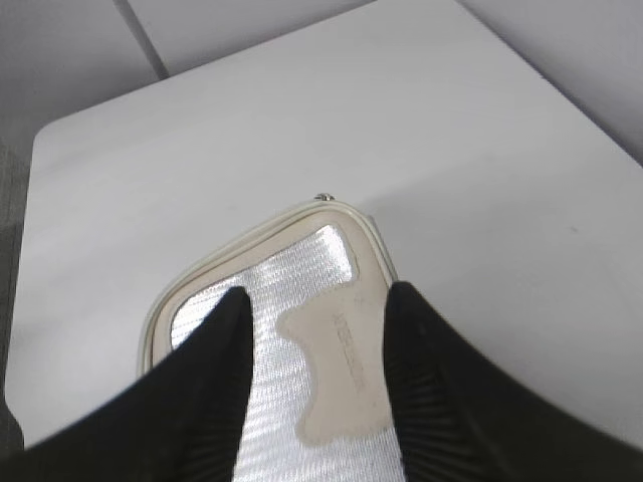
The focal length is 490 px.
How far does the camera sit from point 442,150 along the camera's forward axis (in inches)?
19.16

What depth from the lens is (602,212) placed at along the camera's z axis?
400mm

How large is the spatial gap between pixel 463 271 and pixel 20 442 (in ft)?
1.311

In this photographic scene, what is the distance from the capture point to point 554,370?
33.9 centimetres

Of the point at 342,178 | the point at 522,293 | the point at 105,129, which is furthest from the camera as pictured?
the point at 105,129

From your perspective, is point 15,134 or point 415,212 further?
point 15,134

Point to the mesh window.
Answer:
(290,290)

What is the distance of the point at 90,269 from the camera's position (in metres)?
0.521

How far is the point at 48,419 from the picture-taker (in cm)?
42.7

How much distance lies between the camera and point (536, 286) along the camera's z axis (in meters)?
0.378

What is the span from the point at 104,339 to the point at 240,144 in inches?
10.04

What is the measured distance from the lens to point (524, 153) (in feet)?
1.498

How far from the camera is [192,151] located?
59.4cm

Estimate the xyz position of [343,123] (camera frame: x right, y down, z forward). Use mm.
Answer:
(22, -112, 551)

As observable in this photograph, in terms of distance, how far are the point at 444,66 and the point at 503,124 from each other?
116 millimetres

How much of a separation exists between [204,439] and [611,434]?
1.049 feet

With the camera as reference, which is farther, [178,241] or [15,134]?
[15,134]

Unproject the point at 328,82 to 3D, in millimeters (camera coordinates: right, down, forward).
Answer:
(5, -171, 602)
